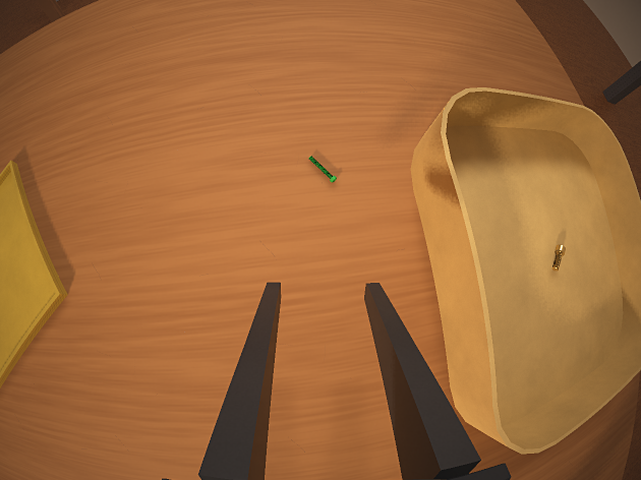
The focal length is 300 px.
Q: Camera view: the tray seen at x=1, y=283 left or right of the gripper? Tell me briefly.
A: In this image, the tray seen at x=1, y=283 sits on the gripper's left.
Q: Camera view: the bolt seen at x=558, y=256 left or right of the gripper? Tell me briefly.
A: In this image, the bolt seen at x=558, y=256 sits on the gripper's right.
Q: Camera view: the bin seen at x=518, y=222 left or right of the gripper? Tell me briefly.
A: In this image, the bin seen at x=518, y=222 sits on the gripper's right.
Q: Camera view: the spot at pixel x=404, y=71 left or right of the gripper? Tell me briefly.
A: In this image, the spot at pixel x=404, y=71 sits on the gripper's right.
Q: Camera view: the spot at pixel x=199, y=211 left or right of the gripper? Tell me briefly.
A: In this image, the spot at pixel x=199, y=211 sits on the gripper's left.
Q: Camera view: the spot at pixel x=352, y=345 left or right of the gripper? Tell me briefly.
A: In this image, the spot at pixel x=352, y=345 sits on the gripper's right.
